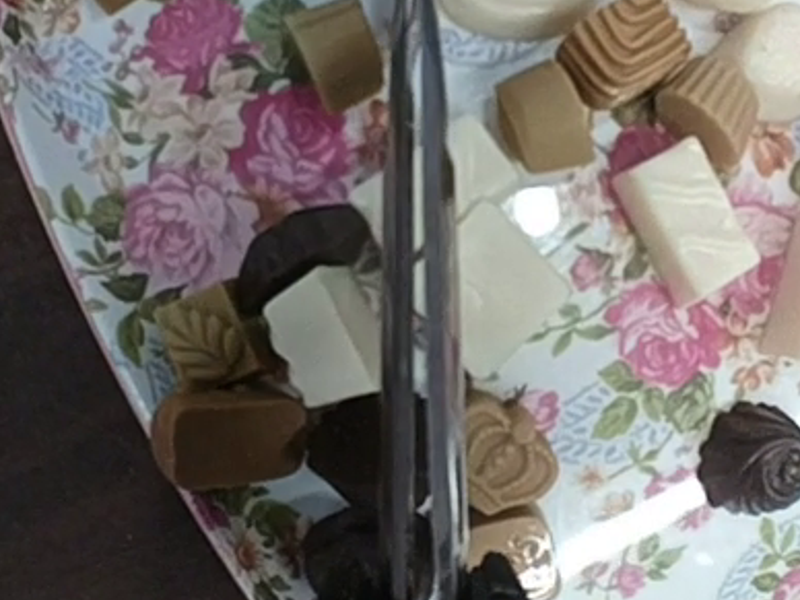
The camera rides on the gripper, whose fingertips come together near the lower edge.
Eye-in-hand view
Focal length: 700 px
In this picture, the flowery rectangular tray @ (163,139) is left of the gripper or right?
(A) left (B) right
A
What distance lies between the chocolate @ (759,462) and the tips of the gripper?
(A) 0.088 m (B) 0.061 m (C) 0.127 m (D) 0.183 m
A
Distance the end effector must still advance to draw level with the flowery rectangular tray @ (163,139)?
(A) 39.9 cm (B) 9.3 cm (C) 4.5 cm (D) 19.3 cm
B
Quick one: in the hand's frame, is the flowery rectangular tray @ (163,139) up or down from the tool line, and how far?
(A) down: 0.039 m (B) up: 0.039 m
B
